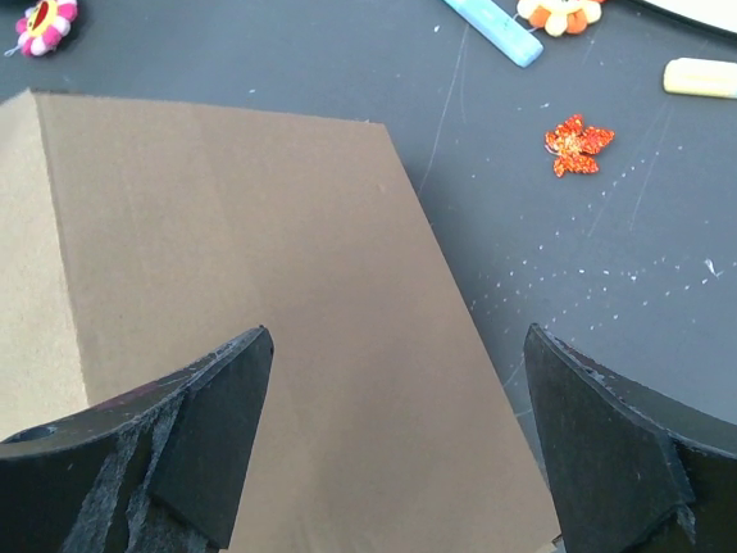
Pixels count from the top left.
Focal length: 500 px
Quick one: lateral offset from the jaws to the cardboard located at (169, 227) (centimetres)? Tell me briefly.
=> Should be 9.8 cm to the left.
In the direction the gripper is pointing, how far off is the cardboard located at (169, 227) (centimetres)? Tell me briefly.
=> 6.9 cm ahead.
